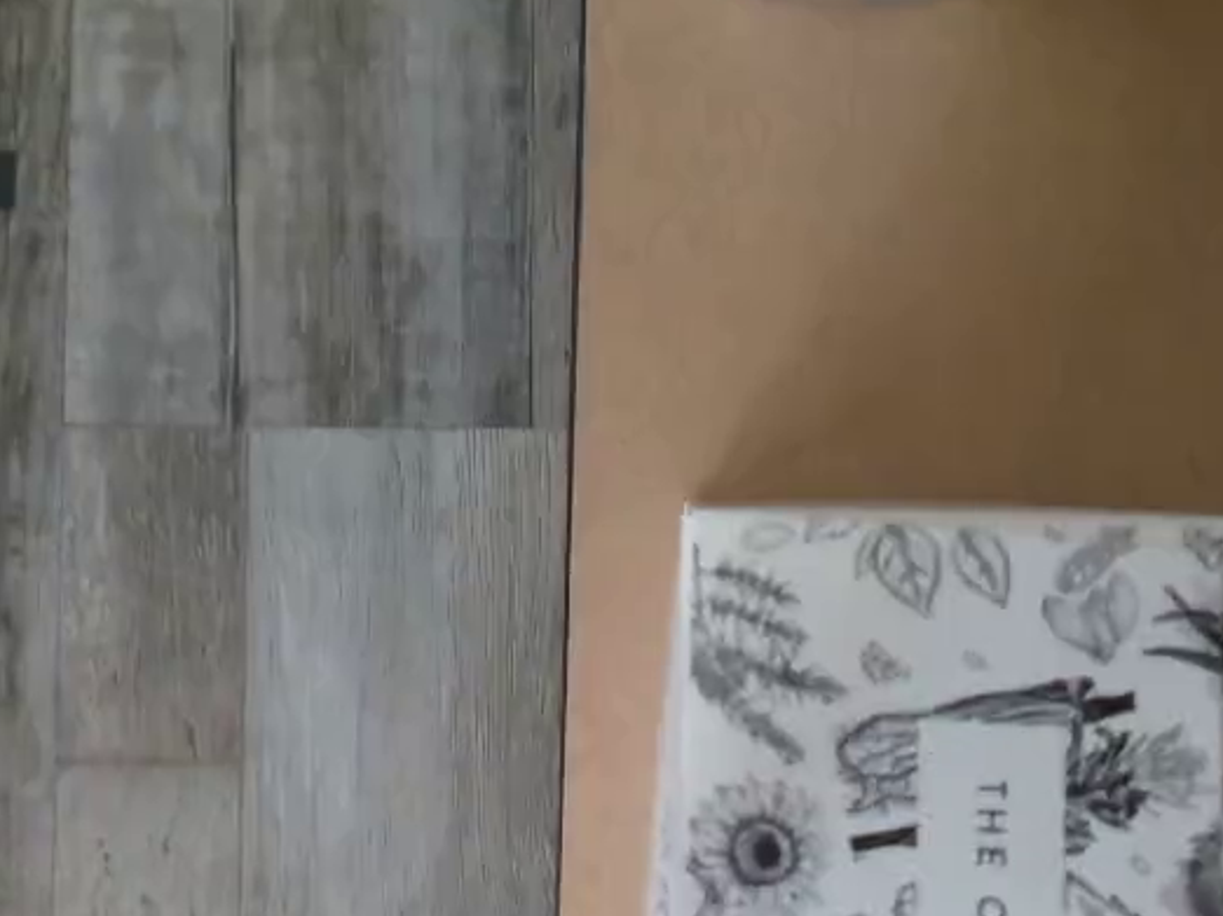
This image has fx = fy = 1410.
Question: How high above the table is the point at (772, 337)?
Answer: Its height is 0 mm.

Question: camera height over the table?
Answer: It's 331 mm up.

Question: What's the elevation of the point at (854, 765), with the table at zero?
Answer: It's 184 mm up.

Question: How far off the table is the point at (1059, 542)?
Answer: It's 184 mm up.

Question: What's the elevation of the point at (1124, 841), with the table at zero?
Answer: Its height is 187 mm.

